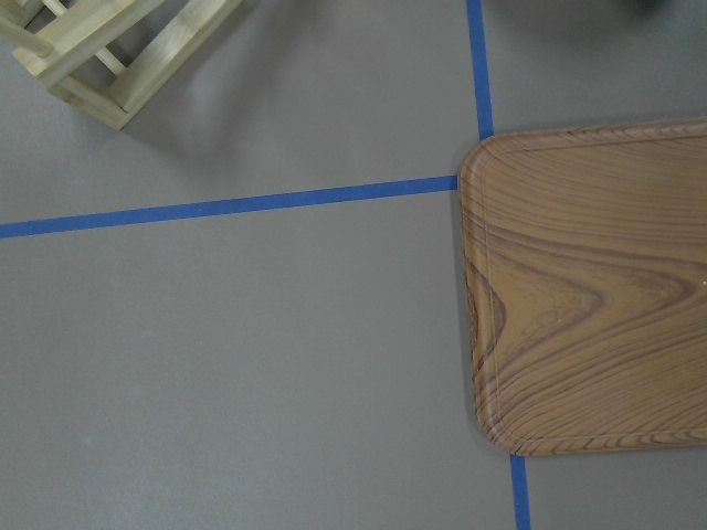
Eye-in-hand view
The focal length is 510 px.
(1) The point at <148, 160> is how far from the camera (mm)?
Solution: About 362mm.
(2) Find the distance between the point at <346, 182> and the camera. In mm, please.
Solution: About 355mm.
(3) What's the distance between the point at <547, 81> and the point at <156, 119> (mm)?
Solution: About 271mm.
